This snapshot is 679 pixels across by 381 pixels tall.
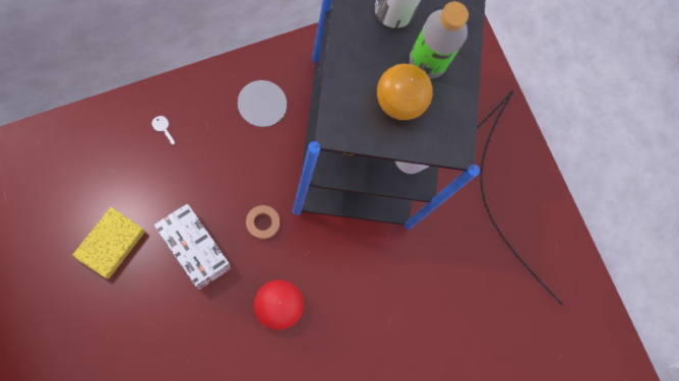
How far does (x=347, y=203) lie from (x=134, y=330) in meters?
0.428

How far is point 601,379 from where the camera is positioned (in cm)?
124.5

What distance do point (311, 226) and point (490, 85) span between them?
458 millimetres

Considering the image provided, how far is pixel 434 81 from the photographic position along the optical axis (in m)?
0.903

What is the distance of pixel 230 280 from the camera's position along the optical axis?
3.969 ft

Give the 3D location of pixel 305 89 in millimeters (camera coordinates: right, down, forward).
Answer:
(-64, -191, 1308)

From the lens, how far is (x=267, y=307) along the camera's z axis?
1.134m

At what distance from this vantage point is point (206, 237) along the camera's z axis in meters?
1.151

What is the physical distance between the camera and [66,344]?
1155mm

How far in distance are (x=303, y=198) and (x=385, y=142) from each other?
0.923 ft

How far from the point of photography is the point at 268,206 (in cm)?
122.9

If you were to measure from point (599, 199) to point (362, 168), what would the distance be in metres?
1.292

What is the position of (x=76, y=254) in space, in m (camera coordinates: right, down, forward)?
(-0.436, 0.107, 1.156)

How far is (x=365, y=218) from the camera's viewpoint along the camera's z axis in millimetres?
1254

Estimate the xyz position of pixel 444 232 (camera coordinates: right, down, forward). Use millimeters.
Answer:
(198, 78, 1275)

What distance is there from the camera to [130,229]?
117.6 cm
